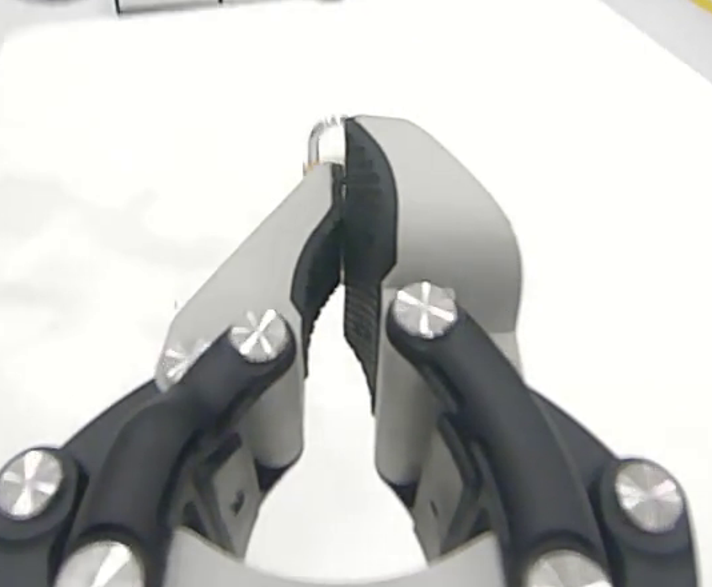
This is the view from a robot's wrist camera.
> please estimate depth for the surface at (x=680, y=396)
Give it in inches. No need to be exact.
About 12 in.
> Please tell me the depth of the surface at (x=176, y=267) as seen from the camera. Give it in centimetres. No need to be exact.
About 36 cm.
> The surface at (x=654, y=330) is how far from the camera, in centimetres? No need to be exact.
About 34 cm.
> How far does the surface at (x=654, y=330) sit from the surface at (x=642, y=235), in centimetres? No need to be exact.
About 7 cm.
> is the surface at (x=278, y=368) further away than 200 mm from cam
No.
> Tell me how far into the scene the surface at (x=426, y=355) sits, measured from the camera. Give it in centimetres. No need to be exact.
About 9 cm.
